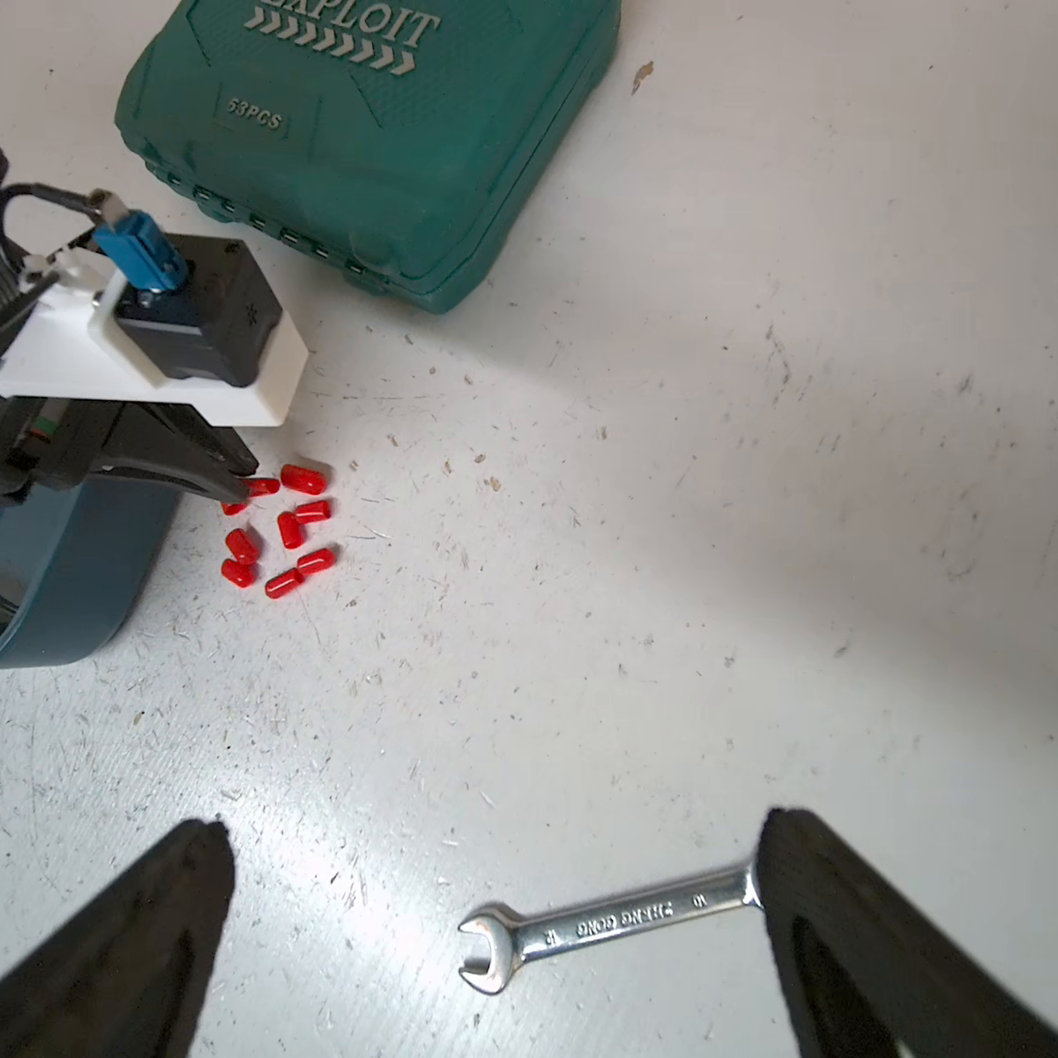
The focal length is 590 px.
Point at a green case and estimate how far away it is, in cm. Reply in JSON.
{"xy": [353, 138], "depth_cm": 28.7}
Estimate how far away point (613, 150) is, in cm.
31.0
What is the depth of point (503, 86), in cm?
27.3
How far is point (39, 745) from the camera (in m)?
0.32
